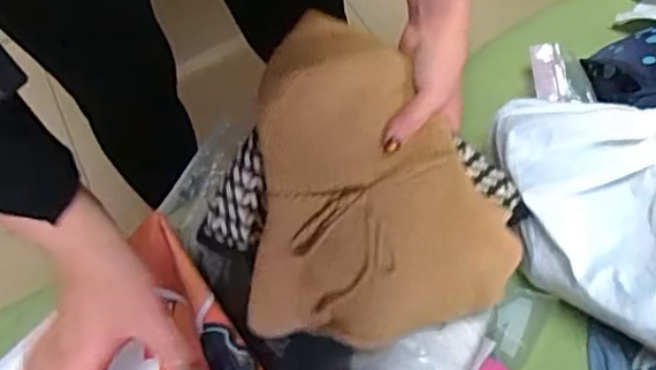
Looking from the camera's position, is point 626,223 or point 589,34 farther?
point 589,34

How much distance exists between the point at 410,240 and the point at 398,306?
51 mm

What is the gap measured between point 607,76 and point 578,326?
23.7 centimetres

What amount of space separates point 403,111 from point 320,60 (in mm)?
78

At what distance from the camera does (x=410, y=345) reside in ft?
1.862

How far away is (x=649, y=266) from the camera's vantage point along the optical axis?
458 mm

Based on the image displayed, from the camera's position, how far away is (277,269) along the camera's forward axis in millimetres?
532

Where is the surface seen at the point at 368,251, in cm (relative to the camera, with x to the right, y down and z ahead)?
(3.3, 4.8, 51.5)

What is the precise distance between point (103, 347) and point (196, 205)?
265 mm

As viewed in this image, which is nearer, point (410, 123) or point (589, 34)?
point (410, 123)

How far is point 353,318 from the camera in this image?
0.527 metres

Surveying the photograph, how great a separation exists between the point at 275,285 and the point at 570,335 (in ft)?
0.918

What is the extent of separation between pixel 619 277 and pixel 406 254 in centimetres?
15.3

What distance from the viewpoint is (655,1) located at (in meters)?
0.677

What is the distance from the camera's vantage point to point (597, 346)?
1.975 ft

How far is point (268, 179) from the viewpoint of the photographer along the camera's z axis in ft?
1.708

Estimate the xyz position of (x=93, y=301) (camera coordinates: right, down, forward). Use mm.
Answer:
(-137, 67, 426)

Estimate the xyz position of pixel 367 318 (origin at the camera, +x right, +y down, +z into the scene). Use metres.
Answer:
(0.033, 0.099, 0.524)

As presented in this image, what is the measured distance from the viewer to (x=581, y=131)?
18.89 inches

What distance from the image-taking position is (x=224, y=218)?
0.548 m
